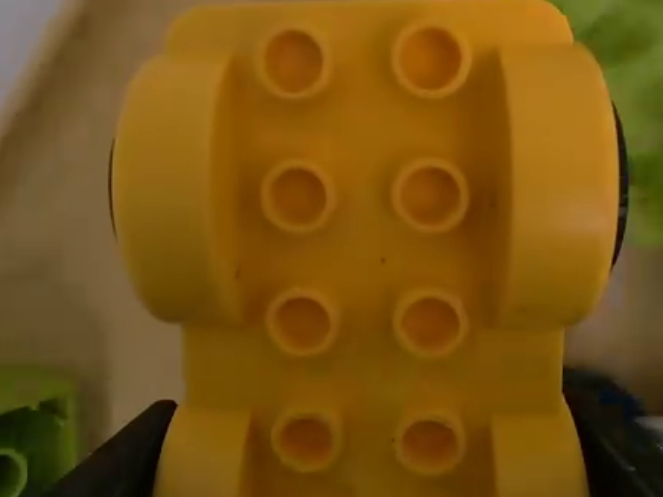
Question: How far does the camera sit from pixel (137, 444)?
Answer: about 3.0 in

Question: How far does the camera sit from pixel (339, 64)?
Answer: about 2.6 in

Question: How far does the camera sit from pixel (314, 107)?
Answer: about 2.7 in

